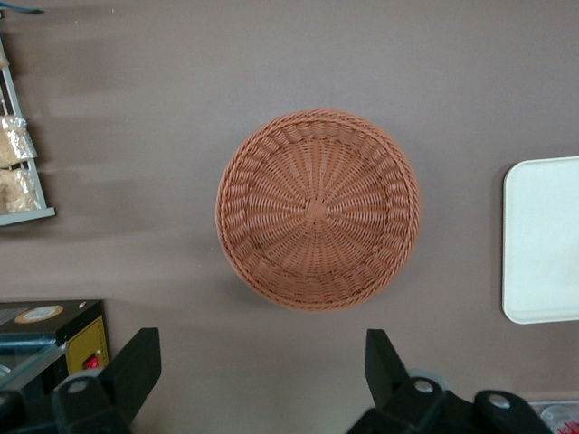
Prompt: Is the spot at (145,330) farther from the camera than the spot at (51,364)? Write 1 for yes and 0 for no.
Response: 0

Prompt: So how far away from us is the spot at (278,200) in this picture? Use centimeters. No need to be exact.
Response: Roughly 54 centimetres from the viewpoint.

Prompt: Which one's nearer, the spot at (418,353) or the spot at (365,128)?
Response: The closer one is the spot at (365,128).

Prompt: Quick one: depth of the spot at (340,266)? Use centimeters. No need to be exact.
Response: Its depth is about 56 centimetres.

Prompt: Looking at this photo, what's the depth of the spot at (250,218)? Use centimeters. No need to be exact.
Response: Maybe 55 centimetres.

